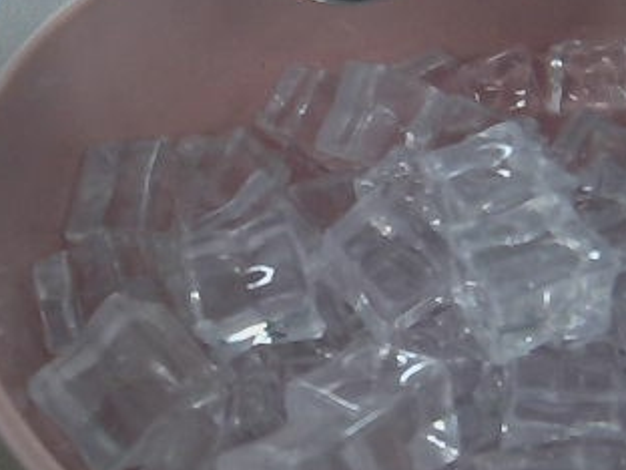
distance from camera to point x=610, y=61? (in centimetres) around 24.6 cm
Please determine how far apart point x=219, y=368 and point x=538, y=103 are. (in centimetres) around 11.9 cm
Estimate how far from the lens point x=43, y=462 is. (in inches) around 4.8 in
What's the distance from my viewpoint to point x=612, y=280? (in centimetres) around 18.2 cm
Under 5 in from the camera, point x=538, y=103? nope
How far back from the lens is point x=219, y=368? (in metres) around 0.176 m
